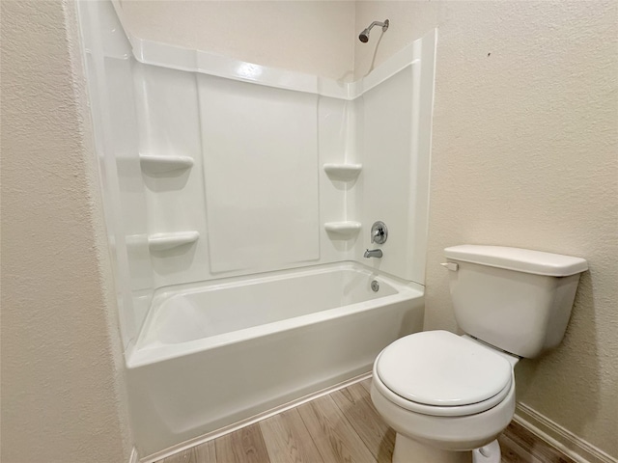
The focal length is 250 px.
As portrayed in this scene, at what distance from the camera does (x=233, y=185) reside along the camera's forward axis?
1546 millimetres

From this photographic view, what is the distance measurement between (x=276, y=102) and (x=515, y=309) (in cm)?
160

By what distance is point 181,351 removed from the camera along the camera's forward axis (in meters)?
0.88

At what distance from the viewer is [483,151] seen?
1065 millimetres

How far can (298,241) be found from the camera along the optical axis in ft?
5.80

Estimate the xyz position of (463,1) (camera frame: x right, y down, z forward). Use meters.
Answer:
(0.67, -1.01, 1.10)

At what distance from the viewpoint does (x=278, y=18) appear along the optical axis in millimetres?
1624

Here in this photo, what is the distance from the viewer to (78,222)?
61 cm

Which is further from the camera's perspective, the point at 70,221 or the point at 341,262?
the point at 341,262

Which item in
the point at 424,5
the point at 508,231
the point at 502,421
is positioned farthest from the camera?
the point at 424,5

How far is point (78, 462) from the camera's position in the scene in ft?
2.24

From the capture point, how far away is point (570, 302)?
833 millimetres

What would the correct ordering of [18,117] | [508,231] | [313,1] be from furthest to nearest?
[313,1] → [508,231] → [18,117]

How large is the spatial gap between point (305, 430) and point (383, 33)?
2.13 meters

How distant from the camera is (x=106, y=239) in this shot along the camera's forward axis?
716mm

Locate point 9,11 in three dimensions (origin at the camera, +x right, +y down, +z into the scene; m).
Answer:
(-0.61, -0.45, 0.51)

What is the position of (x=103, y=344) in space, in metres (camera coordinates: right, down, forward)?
(-0.56, 0.31, 0.68)

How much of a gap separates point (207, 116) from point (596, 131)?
165 centimetres

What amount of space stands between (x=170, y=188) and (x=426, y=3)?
64.9 inches

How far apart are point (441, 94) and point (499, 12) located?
32 cm

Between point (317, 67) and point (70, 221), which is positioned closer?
point (70, 221)

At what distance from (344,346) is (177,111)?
1521mm

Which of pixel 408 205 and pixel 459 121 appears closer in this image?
pixel 459 121
